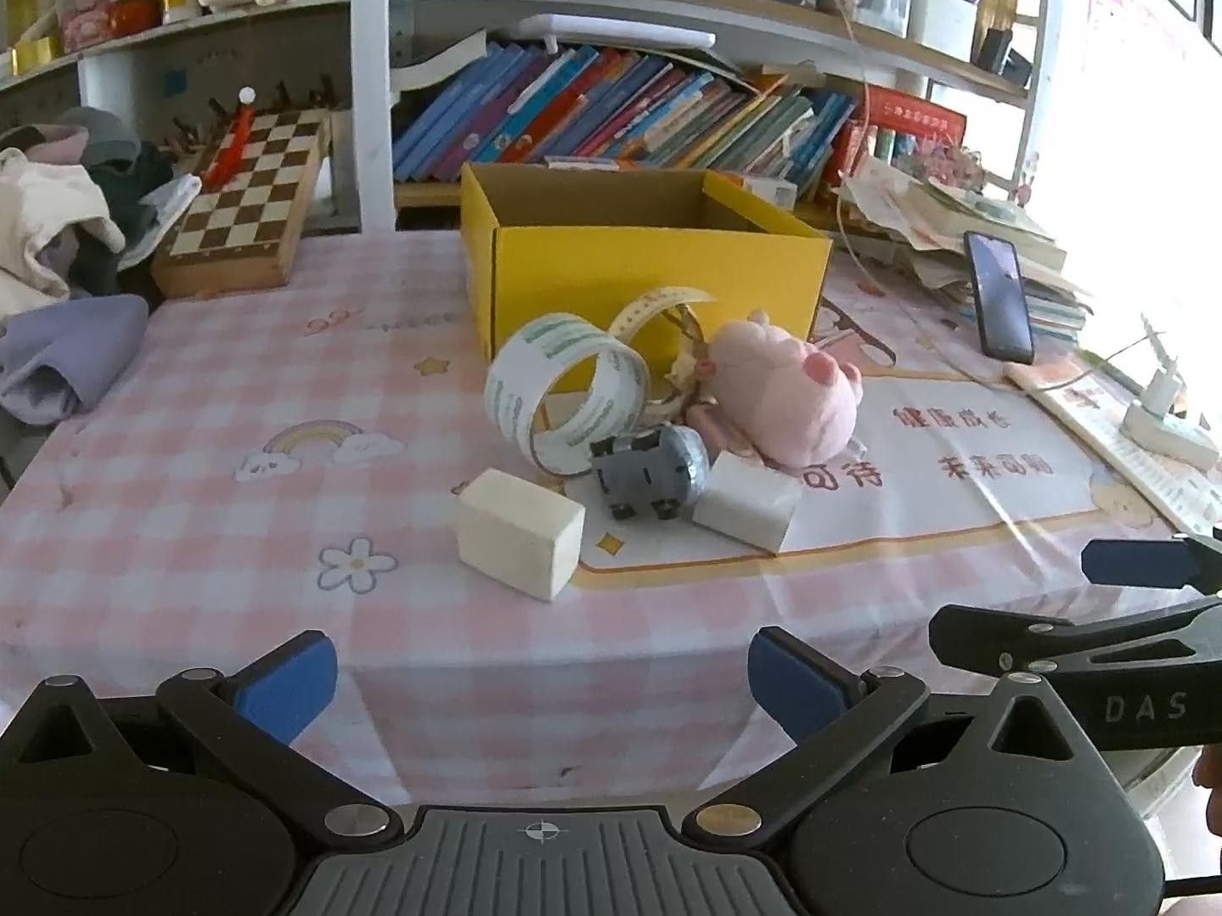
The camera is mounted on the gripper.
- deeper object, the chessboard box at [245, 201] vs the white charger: chessboard box
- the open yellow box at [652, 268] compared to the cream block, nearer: cream block
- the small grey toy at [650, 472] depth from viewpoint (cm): 31
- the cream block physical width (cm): 6
